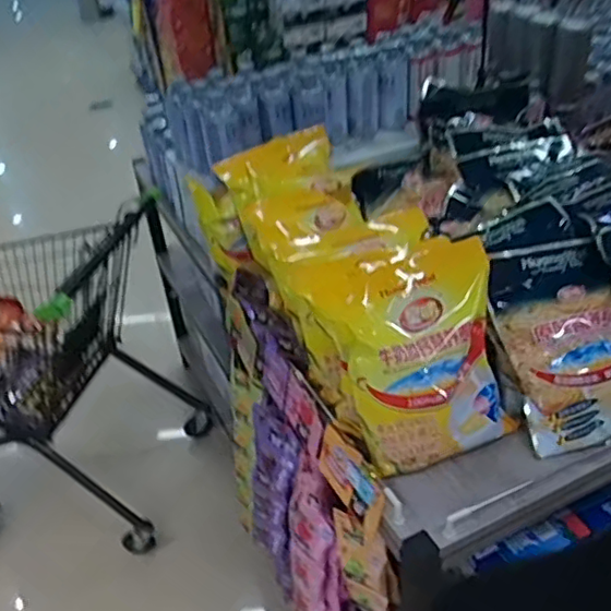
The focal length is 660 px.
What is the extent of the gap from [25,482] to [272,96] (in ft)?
4.798

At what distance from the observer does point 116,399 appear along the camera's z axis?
2.243m

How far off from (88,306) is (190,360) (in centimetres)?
64.7

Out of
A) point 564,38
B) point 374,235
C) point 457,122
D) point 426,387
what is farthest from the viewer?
point 564,38

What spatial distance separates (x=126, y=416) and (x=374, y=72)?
4.571 ft

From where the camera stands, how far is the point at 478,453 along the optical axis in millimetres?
1046

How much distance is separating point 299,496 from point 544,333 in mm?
541

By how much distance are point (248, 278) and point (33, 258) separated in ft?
2.915

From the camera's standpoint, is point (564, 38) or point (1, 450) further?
point (1, 450)

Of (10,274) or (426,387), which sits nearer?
(426,387)

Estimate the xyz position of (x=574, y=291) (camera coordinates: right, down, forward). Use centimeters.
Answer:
(45.0, -2.3, 110.6)

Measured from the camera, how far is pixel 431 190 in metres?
1.433

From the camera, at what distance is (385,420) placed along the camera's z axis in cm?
101.9

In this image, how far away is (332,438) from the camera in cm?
111.6

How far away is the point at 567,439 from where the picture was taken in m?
1.052

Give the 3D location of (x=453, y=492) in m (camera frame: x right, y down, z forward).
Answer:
(0.233, 0.295, 1.030)

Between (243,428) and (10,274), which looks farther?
(10,274)

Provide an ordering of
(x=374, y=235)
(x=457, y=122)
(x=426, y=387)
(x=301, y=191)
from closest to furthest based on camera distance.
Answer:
(x=426, y=387) < (x=374, y=235) < (x=301, y=191) < (x=457, y=122)

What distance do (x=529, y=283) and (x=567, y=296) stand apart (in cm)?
6.5

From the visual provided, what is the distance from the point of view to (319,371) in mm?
1187

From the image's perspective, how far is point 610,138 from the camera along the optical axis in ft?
5.955

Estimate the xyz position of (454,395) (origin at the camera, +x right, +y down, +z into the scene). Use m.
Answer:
(0.233, 0.141, 1.030)

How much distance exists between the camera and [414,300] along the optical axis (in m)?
1.017
